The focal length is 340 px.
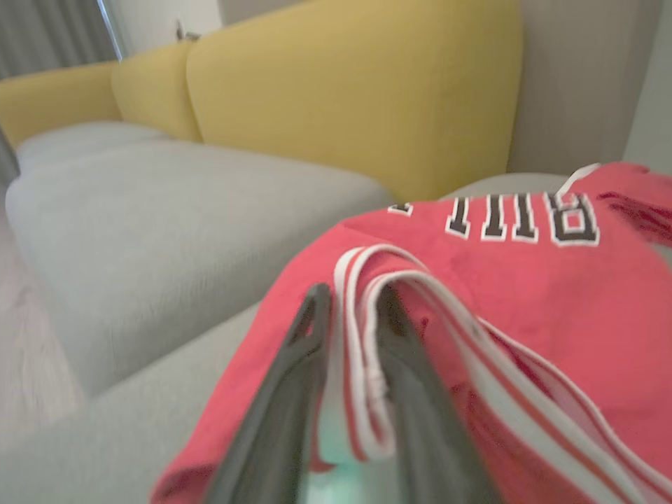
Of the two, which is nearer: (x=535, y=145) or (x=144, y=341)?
(x=144, y=341)

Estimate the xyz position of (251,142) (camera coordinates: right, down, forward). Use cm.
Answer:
(-26.9, -35.1, 112.5)

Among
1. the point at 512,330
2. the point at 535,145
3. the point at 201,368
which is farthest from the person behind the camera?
the point at 535,145

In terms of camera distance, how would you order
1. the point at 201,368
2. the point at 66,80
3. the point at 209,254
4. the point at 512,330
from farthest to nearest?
the point at 66,80, the point at 209,254, the point at 201,368, the point at 512,330

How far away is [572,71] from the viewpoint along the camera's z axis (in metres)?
0.672

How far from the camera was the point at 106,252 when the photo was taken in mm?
486

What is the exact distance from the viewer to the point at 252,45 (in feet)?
3.116

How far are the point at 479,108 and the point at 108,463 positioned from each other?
28.60 inches

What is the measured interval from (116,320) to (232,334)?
189 mm

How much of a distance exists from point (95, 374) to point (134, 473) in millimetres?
275

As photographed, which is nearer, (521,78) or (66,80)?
(521,78)

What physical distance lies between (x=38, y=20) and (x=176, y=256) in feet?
10.822

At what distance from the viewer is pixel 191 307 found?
0.417 metres

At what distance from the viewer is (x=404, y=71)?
0.613 metres

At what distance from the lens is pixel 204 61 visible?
118.0 cm

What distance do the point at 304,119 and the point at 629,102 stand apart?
2.328 feet

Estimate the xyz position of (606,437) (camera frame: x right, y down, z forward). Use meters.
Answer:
(0.097, 0.066, 0.112)

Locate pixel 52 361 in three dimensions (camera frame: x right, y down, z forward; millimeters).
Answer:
(-692, 267, 822)

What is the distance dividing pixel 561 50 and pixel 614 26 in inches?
3.74

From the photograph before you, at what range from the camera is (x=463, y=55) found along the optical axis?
582 millimetres

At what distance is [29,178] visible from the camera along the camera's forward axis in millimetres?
975

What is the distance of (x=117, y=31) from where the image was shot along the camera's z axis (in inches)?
105.39

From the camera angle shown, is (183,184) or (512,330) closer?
(512,330)
